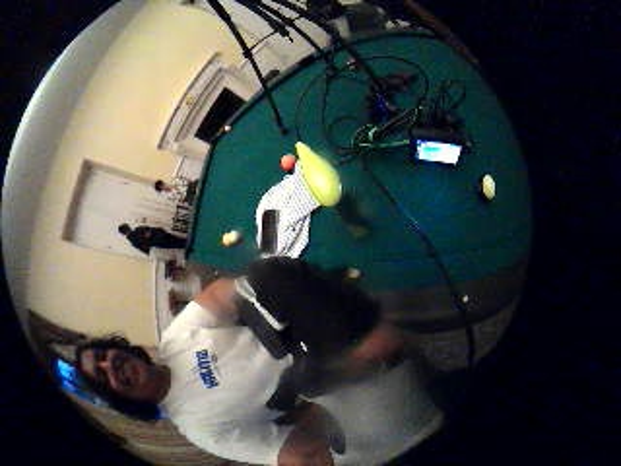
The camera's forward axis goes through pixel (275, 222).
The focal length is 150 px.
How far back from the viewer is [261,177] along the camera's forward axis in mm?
666

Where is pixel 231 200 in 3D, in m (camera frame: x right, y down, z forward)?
(-0.241, -0.122, 0.814)

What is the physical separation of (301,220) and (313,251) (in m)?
0.099

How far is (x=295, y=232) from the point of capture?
45.2 centimetres

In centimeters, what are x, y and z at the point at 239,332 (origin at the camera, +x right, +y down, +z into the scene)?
(-12.7, 39.2, 45.0)

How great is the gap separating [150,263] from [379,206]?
10.583 ft

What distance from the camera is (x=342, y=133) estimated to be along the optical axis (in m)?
0.417

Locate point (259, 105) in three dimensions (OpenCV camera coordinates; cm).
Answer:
(-11.8, -84.4, 90.7)

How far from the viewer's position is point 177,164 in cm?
263.5

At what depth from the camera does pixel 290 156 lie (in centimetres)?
49.7

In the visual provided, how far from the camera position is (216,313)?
1.544ft

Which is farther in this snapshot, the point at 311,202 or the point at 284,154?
the point at 284,154

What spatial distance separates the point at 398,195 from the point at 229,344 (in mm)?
644

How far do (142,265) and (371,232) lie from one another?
3.192 metres

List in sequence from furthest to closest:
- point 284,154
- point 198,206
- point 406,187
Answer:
1. point 198,206
2. point 284,154
3. point 406,187

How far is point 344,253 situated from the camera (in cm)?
36.0

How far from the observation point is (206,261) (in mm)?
886

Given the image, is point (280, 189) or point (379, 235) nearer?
point (379, 235)

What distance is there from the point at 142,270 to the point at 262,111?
2.975m

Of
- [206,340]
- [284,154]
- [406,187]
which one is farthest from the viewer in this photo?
[284,154]

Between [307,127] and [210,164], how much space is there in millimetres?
1099

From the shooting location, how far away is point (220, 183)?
100.2 cm
